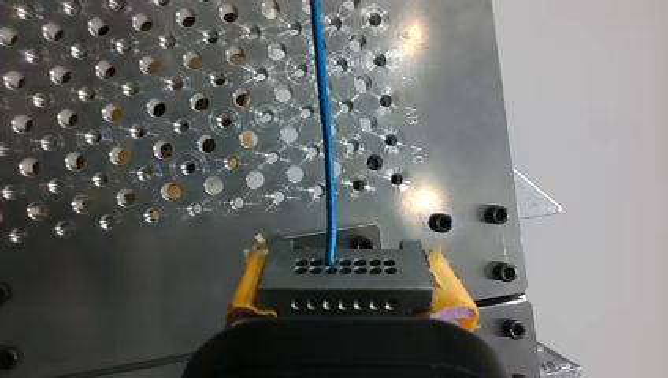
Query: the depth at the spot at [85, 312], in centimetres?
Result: 22.3 centimetres, roughly.
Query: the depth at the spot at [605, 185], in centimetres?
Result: 28.0 centimetres, roughly.
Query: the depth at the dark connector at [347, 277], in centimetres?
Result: 10.9 centimetres, roughly.
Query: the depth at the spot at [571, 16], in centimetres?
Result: 27.0 centimetres, roughly.
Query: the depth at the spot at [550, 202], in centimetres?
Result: 26.9 centimetres, roughly.
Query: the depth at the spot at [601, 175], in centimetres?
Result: 27.9 centimetres, roughly.
